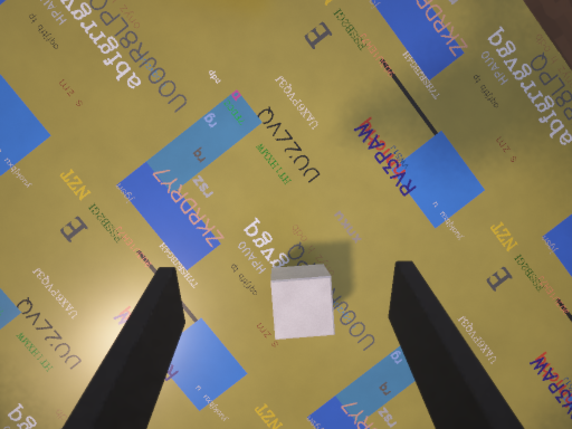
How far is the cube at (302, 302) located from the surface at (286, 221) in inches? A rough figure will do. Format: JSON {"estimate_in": 3}
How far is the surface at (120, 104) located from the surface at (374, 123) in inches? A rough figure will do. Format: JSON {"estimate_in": 8}
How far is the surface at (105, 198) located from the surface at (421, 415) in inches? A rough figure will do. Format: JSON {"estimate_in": 13}
